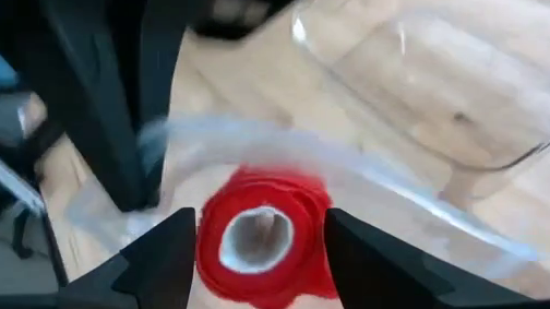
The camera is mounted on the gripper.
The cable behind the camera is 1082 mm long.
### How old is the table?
I can't tell its age from the photo.

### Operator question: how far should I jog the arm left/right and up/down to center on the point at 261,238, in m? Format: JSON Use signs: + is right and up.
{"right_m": -0.001, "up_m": -0.003}

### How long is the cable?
The cable is 1082 mm long.

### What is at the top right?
It looks like a clear, see-through container.

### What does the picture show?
A black gripper is over a round red object with a pale center, with clear plastic-like items around it on a light wood-colored surface.

